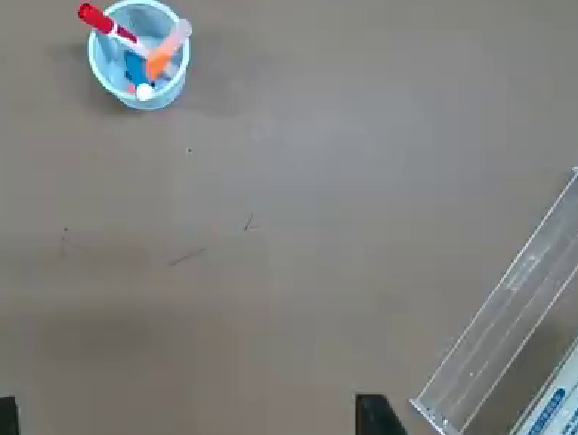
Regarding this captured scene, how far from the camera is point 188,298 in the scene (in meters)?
0.607

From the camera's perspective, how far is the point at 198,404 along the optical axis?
61.4 cm

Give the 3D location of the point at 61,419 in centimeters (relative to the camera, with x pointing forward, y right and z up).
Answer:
(59.4, -24.3, -21.6)

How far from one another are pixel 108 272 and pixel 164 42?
0.249 meters

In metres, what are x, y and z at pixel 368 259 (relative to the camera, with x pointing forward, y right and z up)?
(0.633, 0.084, -0.045)

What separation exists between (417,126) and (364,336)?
234mm

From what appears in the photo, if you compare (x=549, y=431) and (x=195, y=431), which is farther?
(x=195, y=431)

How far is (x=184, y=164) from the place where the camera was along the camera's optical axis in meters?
0.599

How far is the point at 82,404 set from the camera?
0.596m

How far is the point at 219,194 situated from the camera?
607 millimetres

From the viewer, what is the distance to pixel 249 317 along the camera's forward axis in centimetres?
61.8

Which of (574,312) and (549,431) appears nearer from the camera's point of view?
(549,431)

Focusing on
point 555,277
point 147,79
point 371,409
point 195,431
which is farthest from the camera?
point 555,277

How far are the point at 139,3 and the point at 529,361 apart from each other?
552 millimetres

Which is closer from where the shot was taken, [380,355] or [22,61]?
[22,61]

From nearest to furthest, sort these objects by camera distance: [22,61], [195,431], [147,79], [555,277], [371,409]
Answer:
[371,409] → [147,79] → [22,61] → [195,431] → [555,277]

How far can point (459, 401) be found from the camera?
0.653m

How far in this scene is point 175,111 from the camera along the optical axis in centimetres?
59.6

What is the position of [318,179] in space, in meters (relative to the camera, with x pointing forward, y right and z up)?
(0.621, 0.030, 0.041)

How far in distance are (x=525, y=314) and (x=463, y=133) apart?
8.21 inches

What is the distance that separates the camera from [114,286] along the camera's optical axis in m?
0.595

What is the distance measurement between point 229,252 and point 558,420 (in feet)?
1.125

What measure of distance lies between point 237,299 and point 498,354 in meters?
0.292
